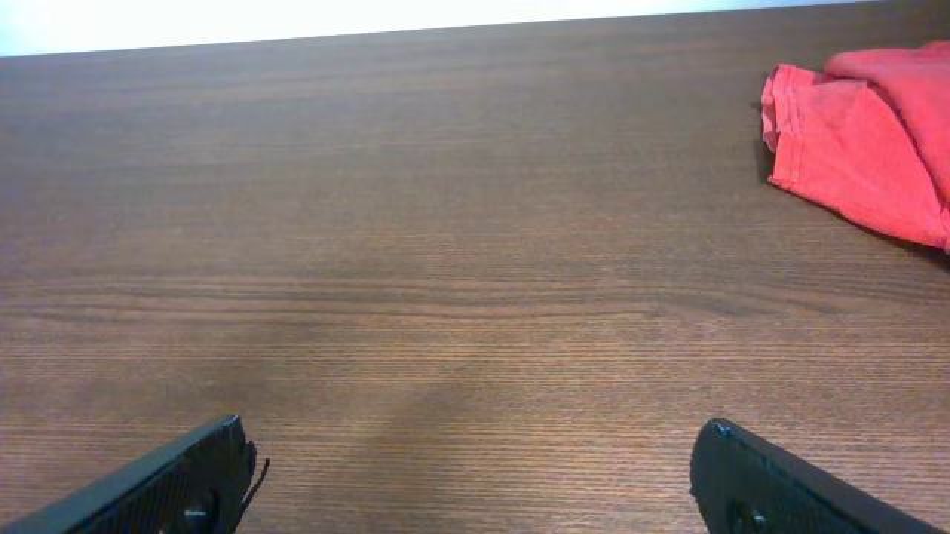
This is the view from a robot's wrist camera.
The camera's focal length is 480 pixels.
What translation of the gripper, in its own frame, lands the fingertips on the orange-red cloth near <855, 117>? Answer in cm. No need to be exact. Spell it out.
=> Twenty-six centimetres to the right; three centimetres up; twenty-seven centimetres forward
